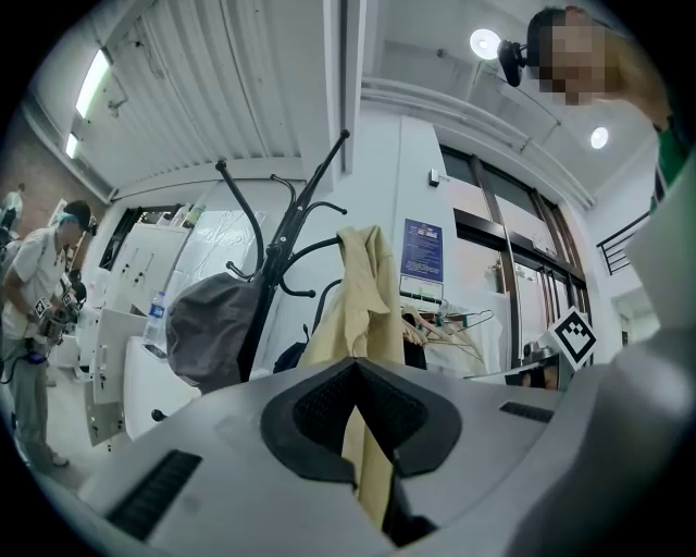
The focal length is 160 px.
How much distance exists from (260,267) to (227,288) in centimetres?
8.0

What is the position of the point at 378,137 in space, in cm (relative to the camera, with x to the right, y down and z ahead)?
(34.3, -170.1, 161.0)

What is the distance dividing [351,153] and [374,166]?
307 mm

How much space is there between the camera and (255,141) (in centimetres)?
111.2

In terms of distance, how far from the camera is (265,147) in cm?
116.5

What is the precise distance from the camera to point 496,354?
677 mm

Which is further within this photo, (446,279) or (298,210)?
(446,279)

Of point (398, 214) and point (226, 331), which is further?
point (398, 214)

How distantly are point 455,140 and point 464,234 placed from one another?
2.036 metres

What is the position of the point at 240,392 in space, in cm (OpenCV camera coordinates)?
(-5.3, 5.5, 6.1)

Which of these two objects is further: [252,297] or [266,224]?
[266,224]

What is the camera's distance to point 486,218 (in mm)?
1723

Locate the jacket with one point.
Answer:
(363, 294)

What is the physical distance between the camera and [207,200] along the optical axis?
1248mm

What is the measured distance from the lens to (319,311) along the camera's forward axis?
70.8cm

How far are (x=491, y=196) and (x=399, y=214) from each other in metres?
1.845

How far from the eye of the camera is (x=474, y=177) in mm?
2085

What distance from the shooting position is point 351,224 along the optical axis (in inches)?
44.99
